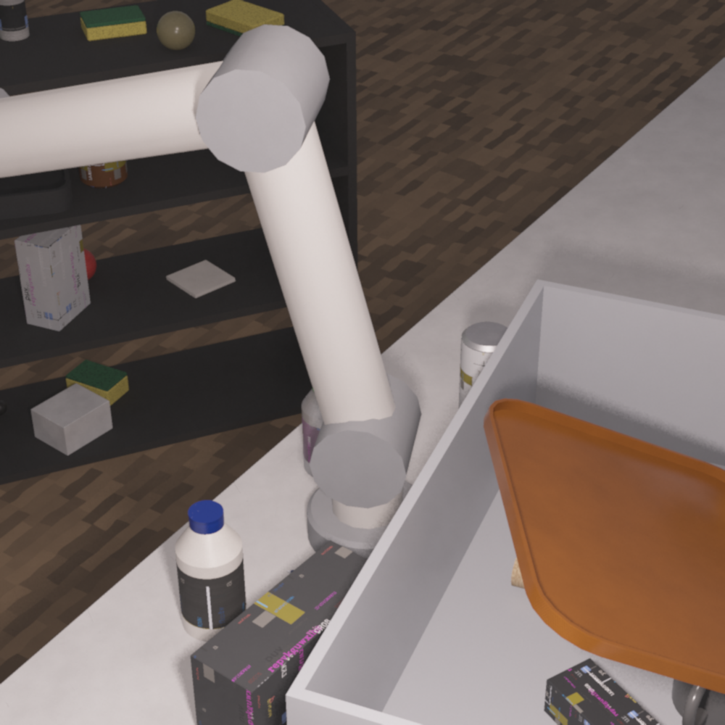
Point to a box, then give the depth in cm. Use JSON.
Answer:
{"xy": [271, 642], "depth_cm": 116.7}

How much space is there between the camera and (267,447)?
2.558 m

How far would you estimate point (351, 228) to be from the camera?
8.127 feet

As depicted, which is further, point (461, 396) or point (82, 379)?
point (82, 379)

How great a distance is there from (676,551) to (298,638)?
0.996 feet

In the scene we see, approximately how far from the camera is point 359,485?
132.2 cm

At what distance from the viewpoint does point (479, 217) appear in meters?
3.250

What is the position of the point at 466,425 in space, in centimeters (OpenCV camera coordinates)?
(9.0, 5.4, 128.9)

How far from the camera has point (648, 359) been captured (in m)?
1.463

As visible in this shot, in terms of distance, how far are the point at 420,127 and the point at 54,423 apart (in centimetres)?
148.3

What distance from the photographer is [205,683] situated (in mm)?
1162

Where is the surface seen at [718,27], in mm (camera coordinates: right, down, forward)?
(1000, -943, 4182)

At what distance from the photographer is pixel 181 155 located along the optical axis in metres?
2.448

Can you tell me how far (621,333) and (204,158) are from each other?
1.147 m

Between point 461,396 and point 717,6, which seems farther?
point 717,6

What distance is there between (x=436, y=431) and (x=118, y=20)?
102.9 centimetres

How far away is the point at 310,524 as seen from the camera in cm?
137.9

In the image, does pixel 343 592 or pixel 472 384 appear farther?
pixel 472 384
